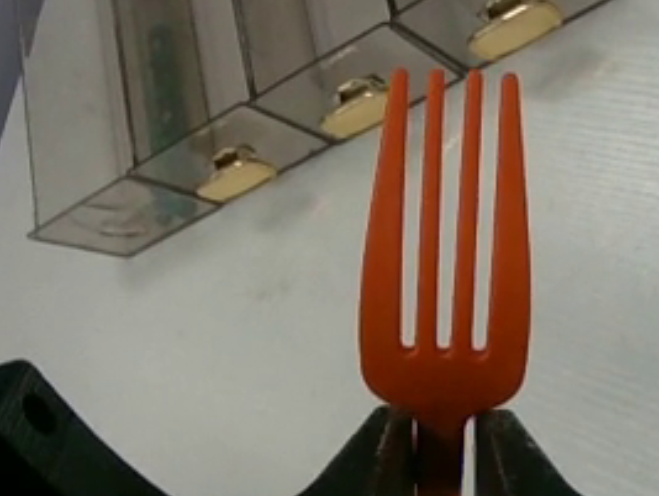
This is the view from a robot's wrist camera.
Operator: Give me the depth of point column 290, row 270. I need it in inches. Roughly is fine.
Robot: 20 in.
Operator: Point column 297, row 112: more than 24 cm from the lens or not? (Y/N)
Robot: Y.
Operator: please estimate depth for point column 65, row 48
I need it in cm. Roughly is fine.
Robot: 60 cm.
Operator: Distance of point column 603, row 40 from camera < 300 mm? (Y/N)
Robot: N.
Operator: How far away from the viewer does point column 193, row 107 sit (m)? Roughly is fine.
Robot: 0.56 m.
